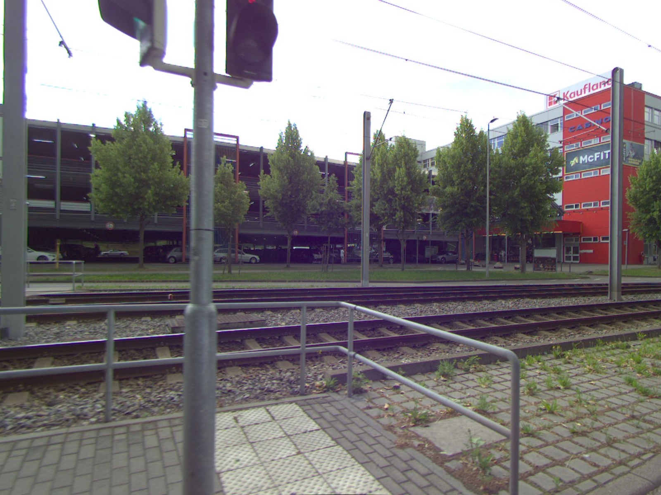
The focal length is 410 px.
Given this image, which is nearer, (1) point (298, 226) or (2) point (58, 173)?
(2) point (58, 173)

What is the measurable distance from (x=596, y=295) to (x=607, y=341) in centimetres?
868

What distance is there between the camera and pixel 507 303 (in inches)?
426

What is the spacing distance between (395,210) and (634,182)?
101 feet

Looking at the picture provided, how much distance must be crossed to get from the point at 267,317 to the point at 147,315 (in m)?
2.56

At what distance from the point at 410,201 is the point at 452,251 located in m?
24.9

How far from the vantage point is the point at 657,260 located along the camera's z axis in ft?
157

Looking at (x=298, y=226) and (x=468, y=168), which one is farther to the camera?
(x=298, y=226)

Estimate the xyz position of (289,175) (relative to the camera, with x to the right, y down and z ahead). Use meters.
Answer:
(-3.36, -5.74, 33.83)

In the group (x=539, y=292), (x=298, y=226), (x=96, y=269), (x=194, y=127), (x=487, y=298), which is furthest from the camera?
(x=298, y=226)

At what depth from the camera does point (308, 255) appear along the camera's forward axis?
48.5 m

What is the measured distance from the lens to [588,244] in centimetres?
5432

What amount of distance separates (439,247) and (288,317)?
162 ft

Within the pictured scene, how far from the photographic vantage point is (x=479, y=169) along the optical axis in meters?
35.2

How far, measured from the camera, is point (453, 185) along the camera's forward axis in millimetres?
32669

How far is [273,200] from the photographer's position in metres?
32.4

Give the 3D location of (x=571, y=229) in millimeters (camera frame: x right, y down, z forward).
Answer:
(34091, -2438, 56382)

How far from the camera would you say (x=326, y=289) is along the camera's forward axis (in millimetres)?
13797

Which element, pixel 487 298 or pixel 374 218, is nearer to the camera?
pixel 487 298

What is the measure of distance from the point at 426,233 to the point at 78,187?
36.9 meters

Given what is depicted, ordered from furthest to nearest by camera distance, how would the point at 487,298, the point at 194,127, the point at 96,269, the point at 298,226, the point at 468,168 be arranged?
the point at 298,226
the point at 468,168
the point at 96,269
the point at 487,298
the point at 194,127

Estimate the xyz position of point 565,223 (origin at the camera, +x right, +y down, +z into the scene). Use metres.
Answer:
(32.03, -3.16, 54.42)

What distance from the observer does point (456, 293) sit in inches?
487
